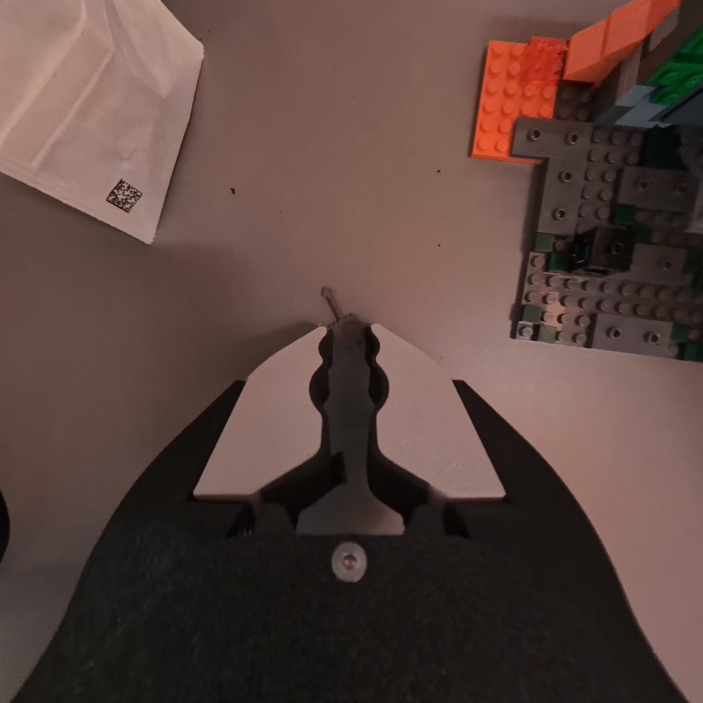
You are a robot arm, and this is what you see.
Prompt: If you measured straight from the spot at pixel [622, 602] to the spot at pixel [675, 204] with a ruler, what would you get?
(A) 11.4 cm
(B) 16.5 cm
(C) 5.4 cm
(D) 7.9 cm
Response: (B) 16.5 cm

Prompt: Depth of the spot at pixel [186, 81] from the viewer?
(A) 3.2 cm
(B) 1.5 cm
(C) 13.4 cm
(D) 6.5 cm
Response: (C) 13.4 cm

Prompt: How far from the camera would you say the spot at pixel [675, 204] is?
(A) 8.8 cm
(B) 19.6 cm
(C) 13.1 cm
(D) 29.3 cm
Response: (C) 13.1 cm

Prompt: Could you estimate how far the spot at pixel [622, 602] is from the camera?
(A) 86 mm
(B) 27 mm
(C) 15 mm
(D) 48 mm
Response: (D) 48 mm

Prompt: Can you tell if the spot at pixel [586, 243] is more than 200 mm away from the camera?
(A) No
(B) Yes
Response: (A) No

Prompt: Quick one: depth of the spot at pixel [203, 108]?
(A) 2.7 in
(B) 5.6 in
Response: (B) 5.6 in

